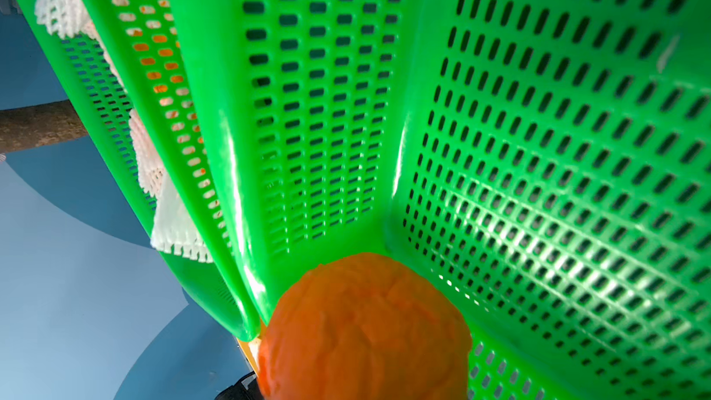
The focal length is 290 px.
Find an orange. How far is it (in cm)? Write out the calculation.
Location: (364, 352)
Endpoints: (259, 375), (466, 375)
Size in pixels = 466 - 259 = 207 px
Physical size ~ 5.5 cm
Distance from the camera = focal length * physical size / size in pixels = 290 * 5.5 / 207 = 7.7 cm
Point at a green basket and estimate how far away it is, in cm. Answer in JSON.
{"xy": [523, 133], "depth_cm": 12.4}
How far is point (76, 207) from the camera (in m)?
0.596
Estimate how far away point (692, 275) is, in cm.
10.7
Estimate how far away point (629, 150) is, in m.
0.104
